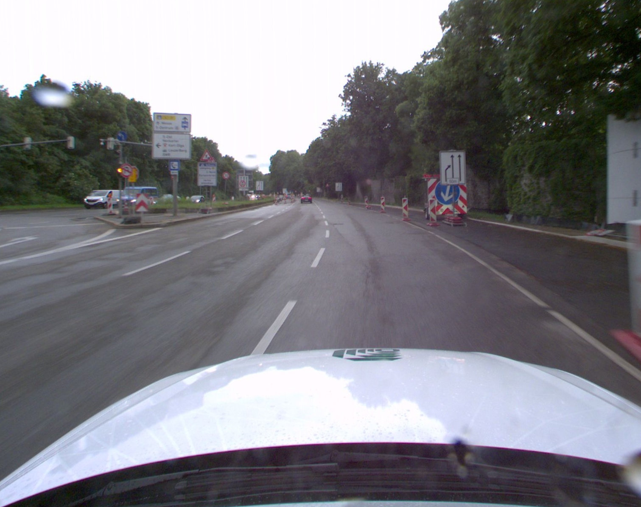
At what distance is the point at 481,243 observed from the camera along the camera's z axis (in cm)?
1147

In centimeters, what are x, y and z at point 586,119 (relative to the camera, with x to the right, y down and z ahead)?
(1512, -742, 2110)

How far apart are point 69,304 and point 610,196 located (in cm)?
1539

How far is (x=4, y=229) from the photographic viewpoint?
19577mm

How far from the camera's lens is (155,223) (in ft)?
60.6

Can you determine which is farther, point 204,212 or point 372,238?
point 204,212

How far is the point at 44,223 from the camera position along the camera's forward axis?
23.8 metres

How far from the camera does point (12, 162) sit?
4070cm

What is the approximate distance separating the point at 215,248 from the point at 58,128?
55.9 meters

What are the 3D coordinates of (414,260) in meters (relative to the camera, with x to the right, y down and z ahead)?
(2.16, 0.13, 9.16)

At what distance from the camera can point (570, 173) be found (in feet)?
59.8

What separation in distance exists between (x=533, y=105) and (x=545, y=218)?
605 centimetres

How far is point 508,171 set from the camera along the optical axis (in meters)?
21.5

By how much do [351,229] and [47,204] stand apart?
139 feet

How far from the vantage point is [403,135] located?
171 feet

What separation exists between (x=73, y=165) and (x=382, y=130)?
38.7 metres

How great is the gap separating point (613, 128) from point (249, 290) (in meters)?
13.3

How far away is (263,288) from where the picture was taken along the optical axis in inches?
273

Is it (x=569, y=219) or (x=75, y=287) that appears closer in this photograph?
(x=75, y=287)

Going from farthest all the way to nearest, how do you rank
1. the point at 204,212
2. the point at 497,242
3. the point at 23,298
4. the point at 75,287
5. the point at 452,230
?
the point at 204,212, the point at 452,230, the point at 497,242, the point at 75,287, the point at 23,298

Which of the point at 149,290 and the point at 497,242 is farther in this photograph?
the point at 497,242

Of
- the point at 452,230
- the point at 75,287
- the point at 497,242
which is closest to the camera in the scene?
the point at 75,287

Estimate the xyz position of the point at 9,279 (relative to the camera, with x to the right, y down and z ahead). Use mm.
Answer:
(-5323, 369, 7892)
